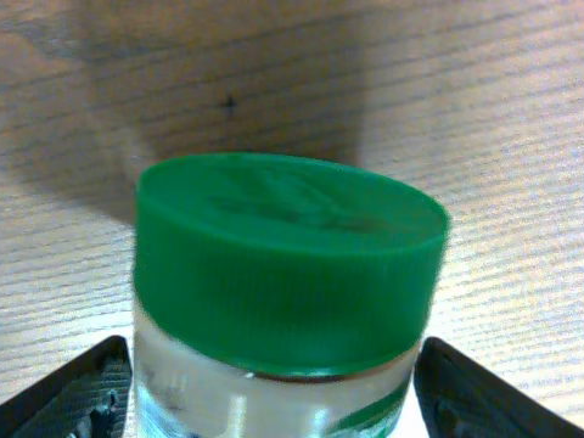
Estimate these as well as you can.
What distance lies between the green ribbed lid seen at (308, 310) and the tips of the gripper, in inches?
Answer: Looks like 1.2 in.
